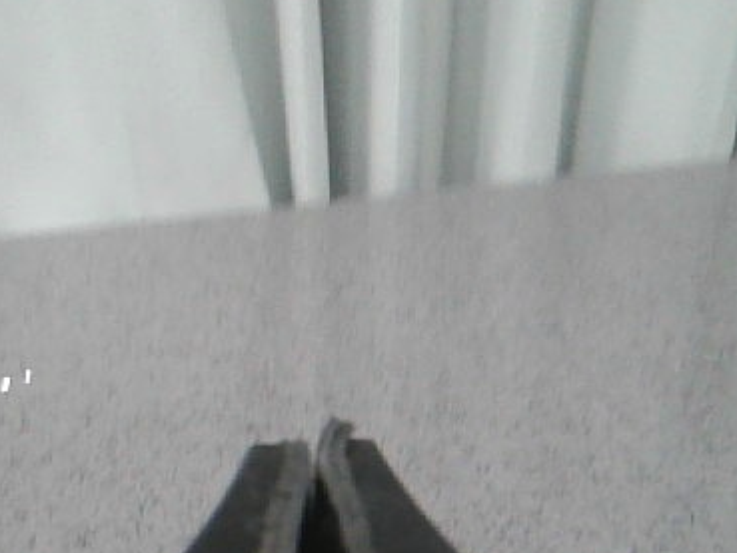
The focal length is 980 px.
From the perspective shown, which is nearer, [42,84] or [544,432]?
[544,432]

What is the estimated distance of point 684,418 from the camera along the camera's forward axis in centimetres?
46.8

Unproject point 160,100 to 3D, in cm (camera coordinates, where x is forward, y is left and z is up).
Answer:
(62.3, 13.4, 11.3)

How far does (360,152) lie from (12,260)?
25.3cm

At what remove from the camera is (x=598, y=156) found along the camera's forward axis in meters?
0.764

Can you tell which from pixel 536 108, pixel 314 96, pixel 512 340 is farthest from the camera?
pixel 536 108

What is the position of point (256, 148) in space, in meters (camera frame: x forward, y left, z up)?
(0.666, 0.077, 0.088)

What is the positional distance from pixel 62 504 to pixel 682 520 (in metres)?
0.256

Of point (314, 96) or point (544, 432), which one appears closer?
point (544, 432)

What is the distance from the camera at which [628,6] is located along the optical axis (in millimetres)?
708

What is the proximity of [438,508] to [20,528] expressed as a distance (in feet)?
0.567

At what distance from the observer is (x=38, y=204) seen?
2.108 feet

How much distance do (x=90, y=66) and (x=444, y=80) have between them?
0.248 meters

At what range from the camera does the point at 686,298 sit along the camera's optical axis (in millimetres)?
569

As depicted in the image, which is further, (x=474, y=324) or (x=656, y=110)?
(x=656, y=110)

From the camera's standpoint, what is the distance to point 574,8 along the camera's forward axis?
0.693 metres

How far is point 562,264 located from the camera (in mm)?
605

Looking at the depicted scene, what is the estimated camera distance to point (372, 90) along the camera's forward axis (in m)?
0.683

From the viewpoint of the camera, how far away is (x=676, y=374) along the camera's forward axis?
0.501m

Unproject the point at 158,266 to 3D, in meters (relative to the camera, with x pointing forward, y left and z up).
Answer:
(0.601, 0.130, 0.006)

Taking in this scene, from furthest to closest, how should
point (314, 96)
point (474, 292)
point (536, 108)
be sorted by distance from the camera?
point (536, 108)
point (314, 96)
point (474, 292)

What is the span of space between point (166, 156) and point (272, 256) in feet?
0.340

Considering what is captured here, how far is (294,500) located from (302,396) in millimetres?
380
